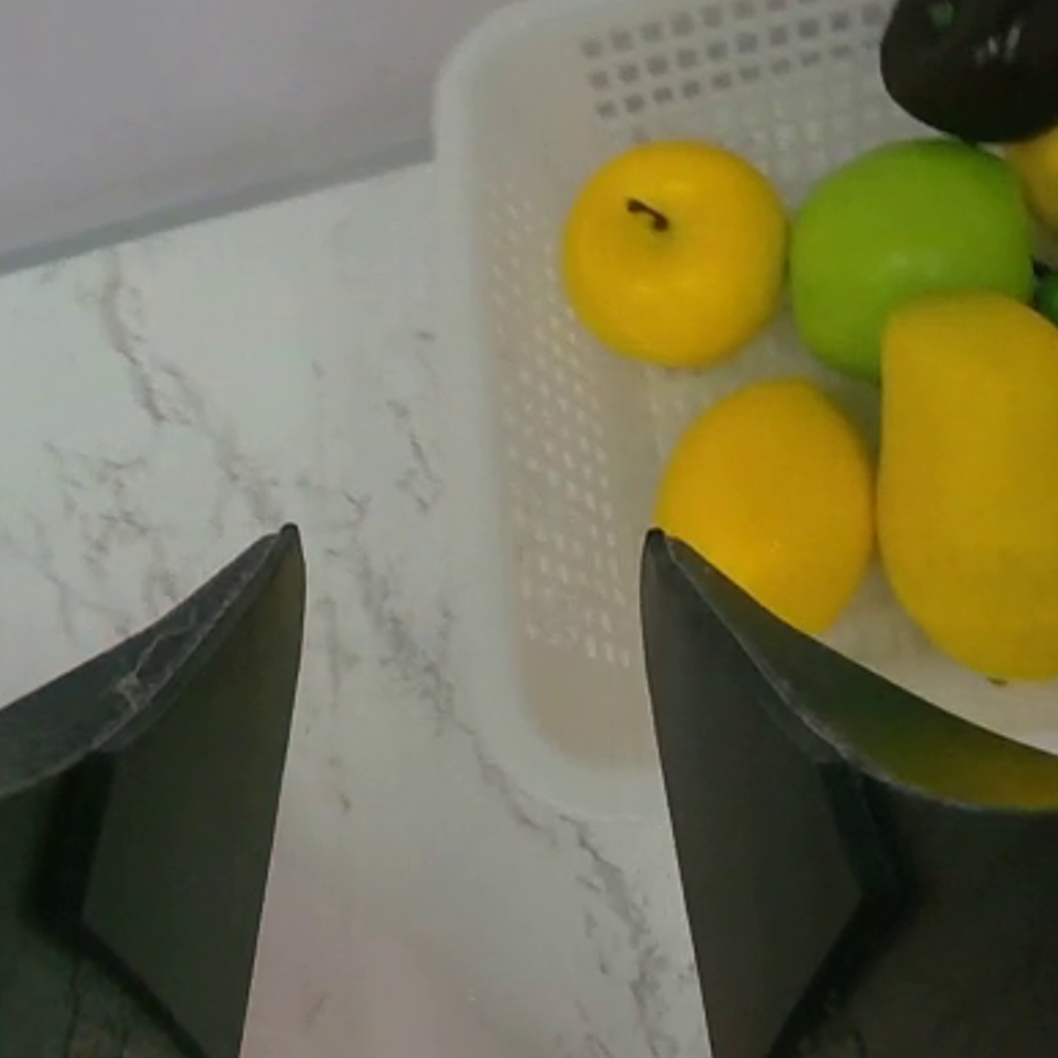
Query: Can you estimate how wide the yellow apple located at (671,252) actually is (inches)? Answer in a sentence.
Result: Edge to edge, the yellow apple located at (671,252) spans 2.9 inches.
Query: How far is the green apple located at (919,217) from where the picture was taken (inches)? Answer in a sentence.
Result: From where the picture was taken, the green apple located at (919,217) is about 12.8 inches away.
